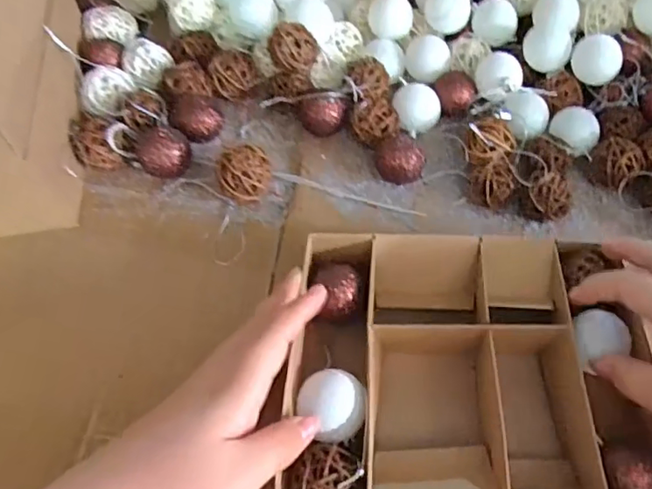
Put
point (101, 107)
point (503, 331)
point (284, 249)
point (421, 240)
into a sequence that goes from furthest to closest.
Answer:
1. point (101, 107)
2. point (284, 249)
3. point (421, 240)
4. point (503, 331)

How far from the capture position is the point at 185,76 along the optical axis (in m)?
0.459

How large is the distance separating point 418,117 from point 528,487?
281mm

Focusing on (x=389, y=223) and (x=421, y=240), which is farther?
(x=389, y=223)

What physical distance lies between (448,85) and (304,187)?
0.151m

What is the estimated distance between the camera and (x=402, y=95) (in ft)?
1.478

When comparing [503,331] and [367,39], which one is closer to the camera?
[503,331]

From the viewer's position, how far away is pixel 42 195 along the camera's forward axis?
1.235 ft

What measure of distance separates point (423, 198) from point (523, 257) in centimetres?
10.2

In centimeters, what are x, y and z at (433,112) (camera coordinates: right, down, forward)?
(8.8, -10.8, 45.3)

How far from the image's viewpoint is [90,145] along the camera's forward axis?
0.425 metres

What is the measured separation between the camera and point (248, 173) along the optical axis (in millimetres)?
403

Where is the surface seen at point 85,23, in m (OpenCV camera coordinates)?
(-0.197, -0.184, 0.499)

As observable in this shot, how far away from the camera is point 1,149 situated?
0.332 meters

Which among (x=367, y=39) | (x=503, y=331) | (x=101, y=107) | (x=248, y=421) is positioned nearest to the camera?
(x=248, y=421)

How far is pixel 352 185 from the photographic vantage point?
0.435 meters

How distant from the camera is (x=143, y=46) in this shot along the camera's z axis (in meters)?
0.483

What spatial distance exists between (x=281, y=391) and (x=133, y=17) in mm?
379

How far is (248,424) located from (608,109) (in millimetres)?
371

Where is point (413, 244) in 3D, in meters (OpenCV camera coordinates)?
(0.058, 0.000, 0.366)

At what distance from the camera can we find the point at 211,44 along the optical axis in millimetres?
494

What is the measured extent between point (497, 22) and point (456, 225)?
196 mm

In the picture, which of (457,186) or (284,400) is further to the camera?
(457,186)
